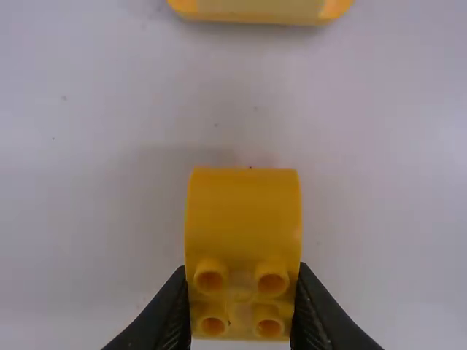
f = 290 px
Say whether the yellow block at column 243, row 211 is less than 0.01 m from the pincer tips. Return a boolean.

False

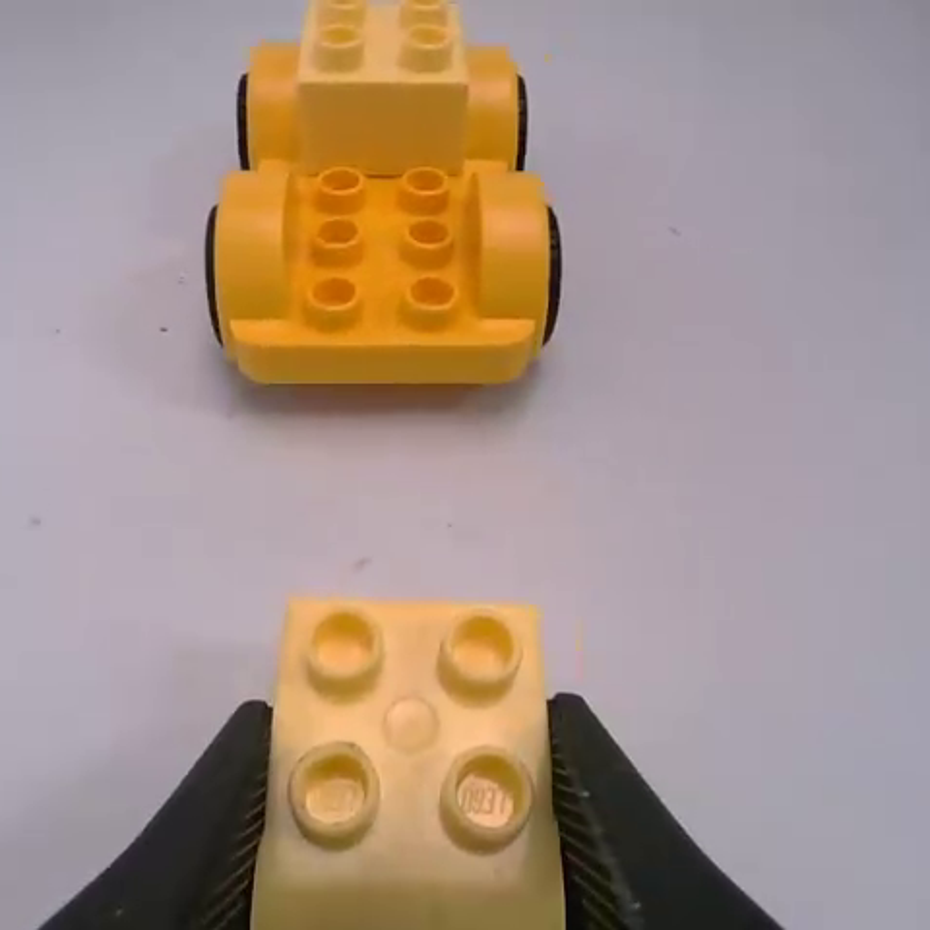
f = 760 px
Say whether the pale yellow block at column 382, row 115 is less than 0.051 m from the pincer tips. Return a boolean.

False

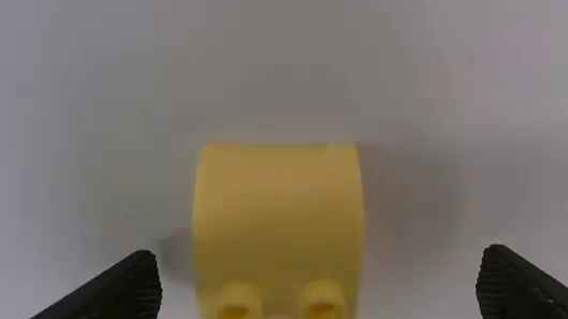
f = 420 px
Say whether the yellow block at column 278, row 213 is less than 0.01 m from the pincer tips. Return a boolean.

False

